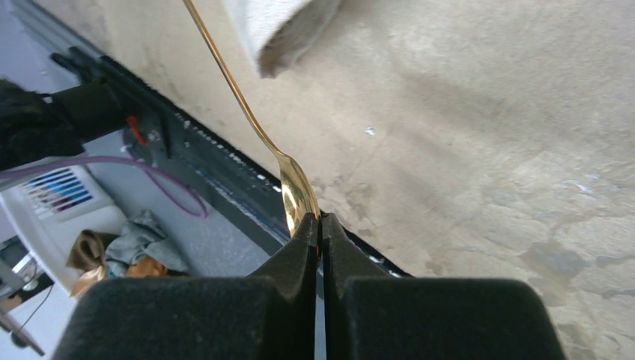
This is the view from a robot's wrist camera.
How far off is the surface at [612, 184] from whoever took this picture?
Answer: 0.135 m.
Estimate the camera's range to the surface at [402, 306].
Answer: 0.033 m.
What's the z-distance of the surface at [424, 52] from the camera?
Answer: 0.156 m.
